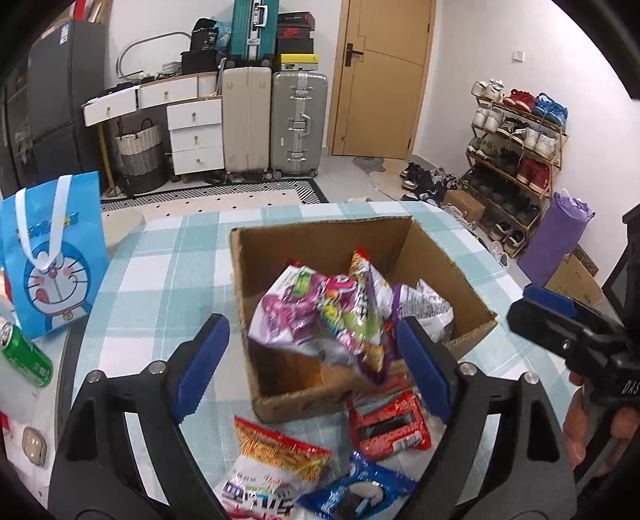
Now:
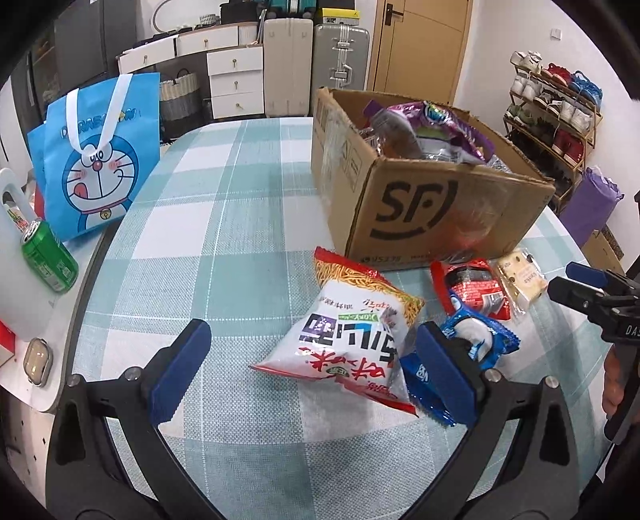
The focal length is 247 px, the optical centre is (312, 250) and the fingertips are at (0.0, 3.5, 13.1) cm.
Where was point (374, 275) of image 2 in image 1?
[283, 441]
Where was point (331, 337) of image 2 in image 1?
[241, 499]
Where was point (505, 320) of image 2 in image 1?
[424, 450]
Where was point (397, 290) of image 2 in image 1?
[297, 461]
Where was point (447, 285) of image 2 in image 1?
[357, 438]
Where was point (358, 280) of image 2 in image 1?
[263, 456]
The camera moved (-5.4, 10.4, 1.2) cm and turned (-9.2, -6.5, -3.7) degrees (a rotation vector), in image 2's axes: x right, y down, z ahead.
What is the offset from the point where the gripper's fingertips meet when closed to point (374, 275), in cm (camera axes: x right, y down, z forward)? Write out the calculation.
Same point in image 1: (283, 441)
Lens distortion: too large to triangulate
Estimated depth ~ 15.0 cm
Right of the camera = (x - centre x) * depth / focal length = (374 - 312) * 15.0 / 247 = 3.8 cm
Down from the camera = (y - centre y) * depth / focal length = (275 - 250) * 15.0 / 247 = 1.5 cm
From the fingertips = (right, down, depth) - fingertips = (3.8, 1.5, 15.0) - (0.0, 3.5, 13.1) = (3.8, -2.0, 1.9) cm
Is that point where the fingertips would close? no
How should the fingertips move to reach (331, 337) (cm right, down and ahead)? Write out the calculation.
Same point in image 1: (241, 499)
Lens distortion: too large to triangulate
Estimated depth ~ 11.2 cm
Right of the camera ~ 0.9 cm
Down from the camera ~ 4.1 cm
From the fingertips = (right, down, depth) - fingertips = (0.9, 4.1, 11.2) - (0.0, 3.5, 13.1) = (0.9, 0.6, -1.9) cm
Is that point where the fingertips would close? yes
